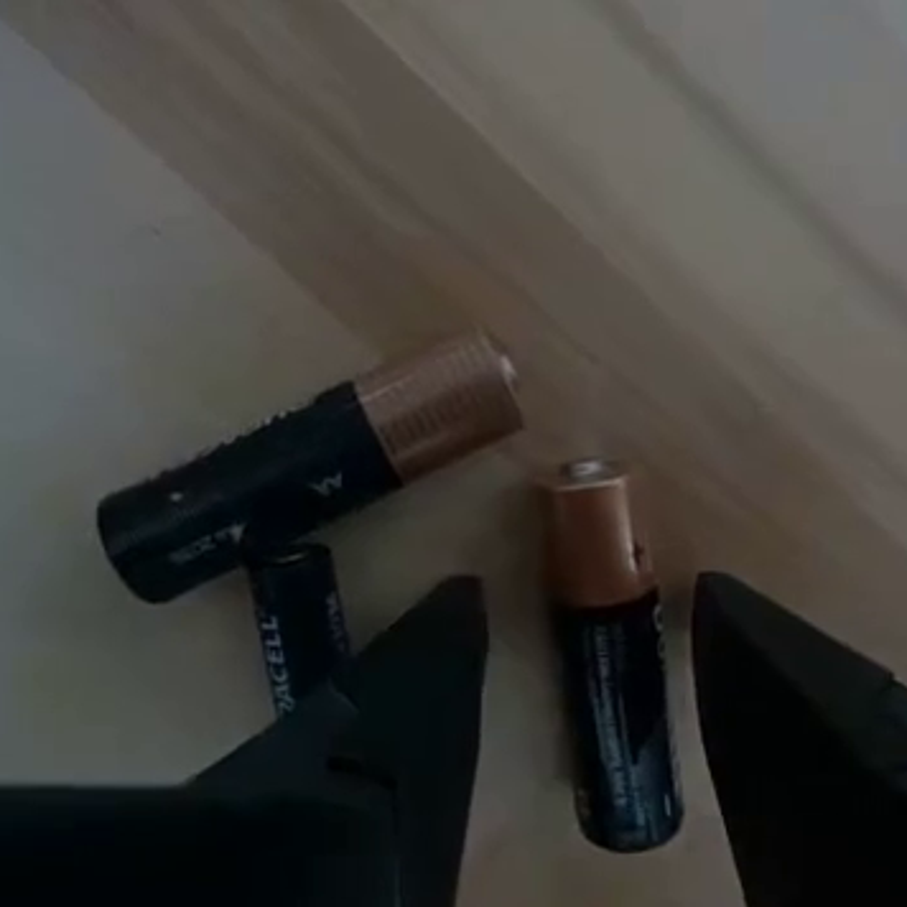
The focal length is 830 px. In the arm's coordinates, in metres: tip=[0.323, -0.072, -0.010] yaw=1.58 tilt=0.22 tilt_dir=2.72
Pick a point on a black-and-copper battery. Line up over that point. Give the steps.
Black-and-copper battery: at (610, 668)
Going straight down, the gripper lands at: (566, 604)
Gap right in the image: about 0.003 m
Gap up in the image: about -0.003 m
Image right, in the arm's axes = (cos(yaw), sin(yaw)) = (cos(1.58), sin(1.58)) = (-0.009, 1.000)
Image up, in the arm's axes = (-sin(yaw), cos(yaw)) = (-1.000, -0.009)
Move = gap right * image right + gap up * image up = 0.003 * (-0.009, 1.000) + (-0.003) * (-1.000, -0.009) = (0.003, 0.003) m
Goal = tip + move = (0.323, -0.072) + (0.003, 0.003) = (0.326, -0.069) m
Length of the move = sqrt(0.003^2 + 0.003^2) = 0.004 m
Lined up before moving (within 0.02 m)? 0.004 < 0.02, so yes
